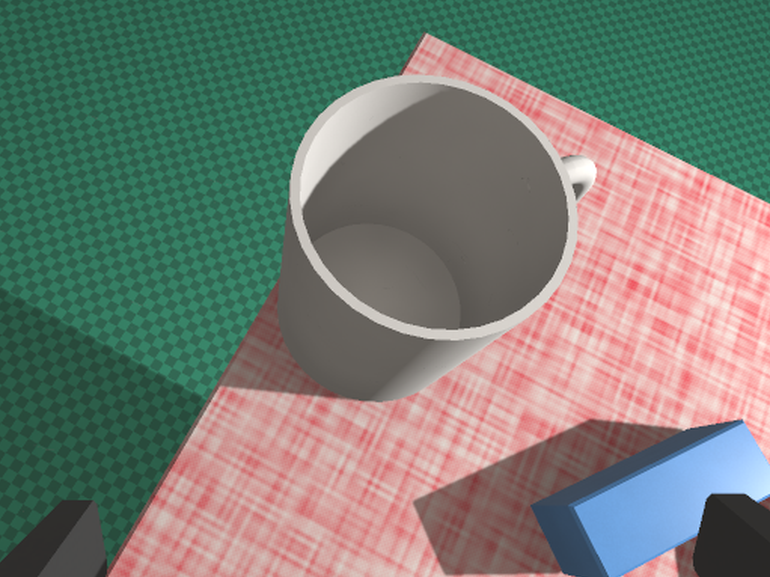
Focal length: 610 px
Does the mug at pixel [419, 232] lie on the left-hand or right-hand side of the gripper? right
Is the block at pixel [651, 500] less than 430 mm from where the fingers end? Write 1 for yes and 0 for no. 1
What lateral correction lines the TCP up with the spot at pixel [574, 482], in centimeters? right 9.7 cm
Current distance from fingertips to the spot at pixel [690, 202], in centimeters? 30.2 cm
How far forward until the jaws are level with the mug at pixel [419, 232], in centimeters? 20.4 cm
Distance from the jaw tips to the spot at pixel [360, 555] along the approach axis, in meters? 0.122 m
